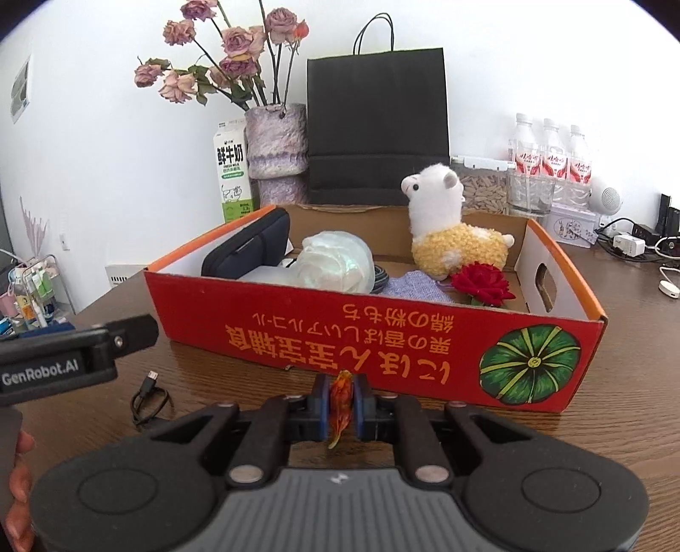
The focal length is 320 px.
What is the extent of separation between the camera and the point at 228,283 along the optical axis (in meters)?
0.193

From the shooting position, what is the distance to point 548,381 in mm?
150

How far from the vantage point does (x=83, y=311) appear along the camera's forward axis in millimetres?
339

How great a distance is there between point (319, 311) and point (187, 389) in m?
0.120

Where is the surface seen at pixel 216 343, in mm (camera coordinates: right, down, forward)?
(-97, 29, 235)

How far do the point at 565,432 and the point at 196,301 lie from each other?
0.871 feet

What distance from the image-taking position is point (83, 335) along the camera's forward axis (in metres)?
0.086

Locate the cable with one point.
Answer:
[149, 397]

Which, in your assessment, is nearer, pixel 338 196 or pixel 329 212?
pixel 329 212

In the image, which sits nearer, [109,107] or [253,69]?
[253,69]

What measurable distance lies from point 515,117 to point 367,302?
1.950 feet

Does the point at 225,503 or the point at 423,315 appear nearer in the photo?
the point at 225,503

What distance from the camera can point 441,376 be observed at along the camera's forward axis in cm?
17.4

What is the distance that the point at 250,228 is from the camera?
292mm

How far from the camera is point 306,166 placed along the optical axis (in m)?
0.577

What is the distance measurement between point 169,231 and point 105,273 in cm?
51.6

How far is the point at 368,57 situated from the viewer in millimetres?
426

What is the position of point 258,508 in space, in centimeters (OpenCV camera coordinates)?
(-1.4, 3.4, 4.5)
